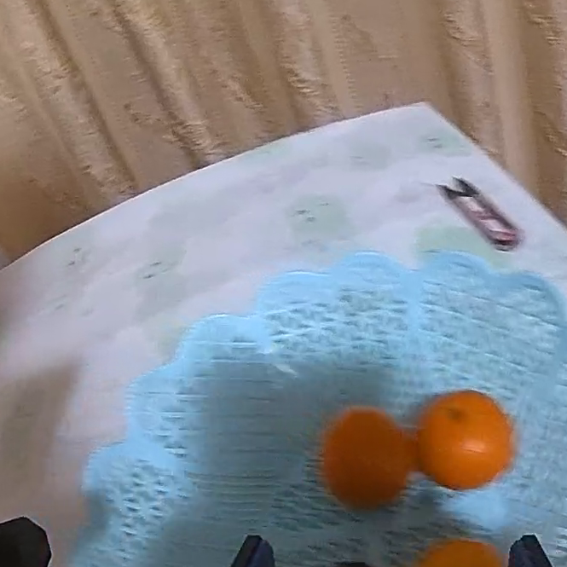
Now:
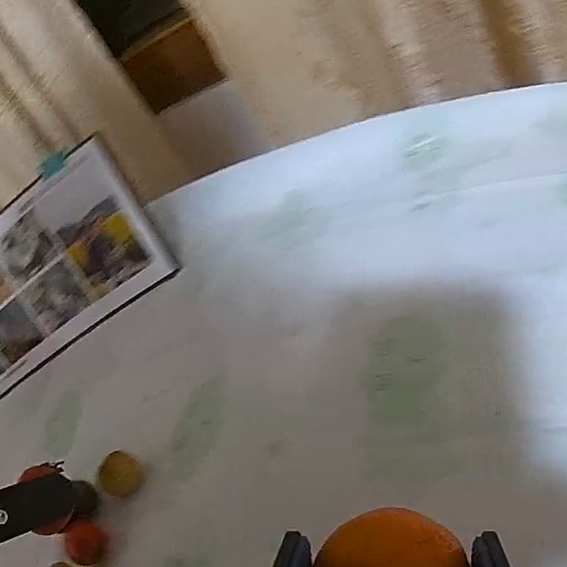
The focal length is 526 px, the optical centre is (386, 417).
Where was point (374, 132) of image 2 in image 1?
[51, 250]
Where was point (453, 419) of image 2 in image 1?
[35, 448]
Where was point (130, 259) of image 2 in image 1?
out of view
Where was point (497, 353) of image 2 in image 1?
[65, 400]
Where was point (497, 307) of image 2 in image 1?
[74, 370]
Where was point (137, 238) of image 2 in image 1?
out of view
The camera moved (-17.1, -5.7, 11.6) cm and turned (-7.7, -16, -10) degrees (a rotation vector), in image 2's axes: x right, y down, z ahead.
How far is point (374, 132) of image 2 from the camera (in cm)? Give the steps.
Same point in image 1: (51, 250)
Lens distortion: too large to triangulate
Depth ~ 38.5 cm
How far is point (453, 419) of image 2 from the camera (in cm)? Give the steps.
Same point in image 1: (35, 448)
Lens distortion: too large to triangulate
Depth ~ 23.1 cm
